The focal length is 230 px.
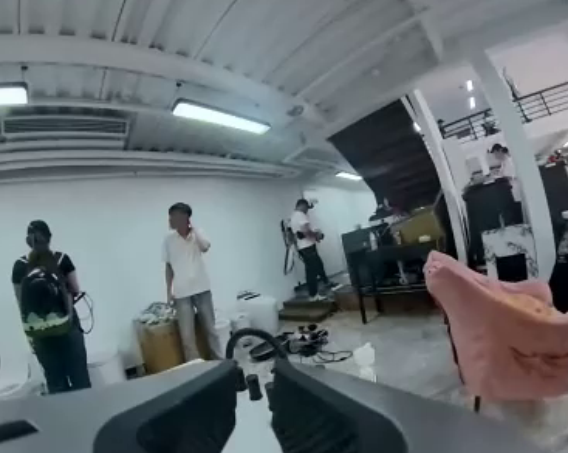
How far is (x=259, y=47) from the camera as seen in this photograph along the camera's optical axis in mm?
1949

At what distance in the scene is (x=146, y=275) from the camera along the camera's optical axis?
2.621 meters

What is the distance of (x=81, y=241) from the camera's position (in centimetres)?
217.0

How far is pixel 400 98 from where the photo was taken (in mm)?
3005

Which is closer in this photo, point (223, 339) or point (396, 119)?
point (223, 339)

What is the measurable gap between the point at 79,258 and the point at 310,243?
123.99 inches

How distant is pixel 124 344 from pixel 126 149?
2.572 meters

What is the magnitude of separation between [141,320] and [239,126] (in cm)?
243.7

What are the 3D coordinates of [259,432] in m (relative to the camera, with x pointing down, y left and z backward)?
(0.592, 0.059, -0.525)

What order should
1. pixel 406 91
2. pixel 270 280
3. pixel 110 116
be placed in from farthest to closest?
pixel 270 280, pixel 406 91, pixel 110 116

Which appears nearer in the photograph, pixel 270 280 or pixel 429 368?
pixel 429 368

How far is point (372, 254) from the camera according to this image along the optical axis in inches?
107.52

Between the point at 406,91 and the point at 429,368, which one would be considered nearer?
the point at 429,368

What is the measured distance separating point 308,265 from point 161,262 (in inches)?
86.25

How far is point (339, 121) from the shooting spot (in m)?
3.244

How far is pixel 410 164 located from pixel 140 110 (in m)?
4.011

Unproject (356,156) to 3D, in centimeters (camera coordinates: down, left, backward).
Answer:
(-121.7, -127.0, -397.9)

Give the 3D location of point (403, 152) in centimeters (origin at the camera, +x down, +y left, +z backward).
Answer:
(-124.3, -197.5, -365.3)

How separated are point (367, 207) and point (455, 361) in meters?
6.371

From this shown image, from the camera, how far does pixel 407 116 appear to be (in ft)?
10.478

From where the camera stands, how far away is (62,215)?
2.075 meters

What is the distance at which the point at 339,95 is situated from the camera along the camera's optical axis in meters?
3.009

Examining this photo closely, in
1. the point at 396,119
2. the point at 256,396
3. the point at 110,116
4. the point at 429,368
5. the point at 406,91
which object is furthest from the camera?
the point at 396,119
